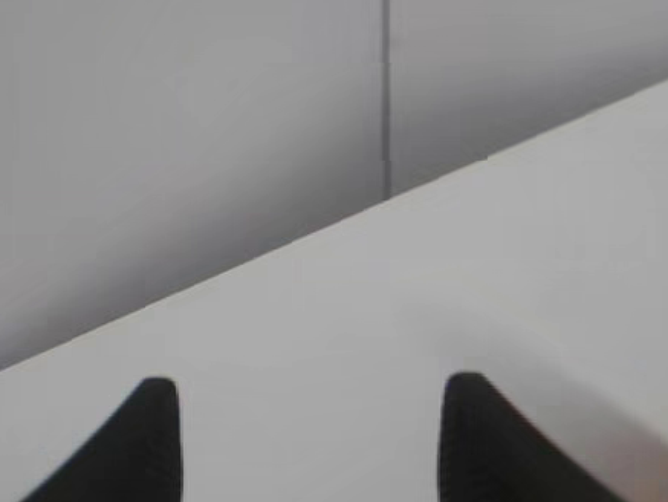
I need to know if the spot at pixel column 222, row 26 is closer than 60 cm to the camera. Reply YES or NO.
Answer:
YES
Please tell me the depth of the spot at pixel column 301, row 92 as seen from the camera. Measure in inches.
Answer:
I'd say 20.9 in.
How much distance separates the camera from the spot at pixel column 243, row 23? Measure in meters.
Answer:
0.477 m or so.
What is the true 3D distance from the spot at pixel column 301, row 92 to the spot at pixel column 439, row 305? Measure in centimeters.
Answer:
That's roughly 18.6 cm.
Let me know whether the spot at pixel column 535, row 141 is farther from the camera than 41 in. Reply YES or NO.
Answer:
NO
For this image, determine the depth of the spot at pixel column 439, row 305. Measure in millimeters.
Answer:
That's 452 mm.
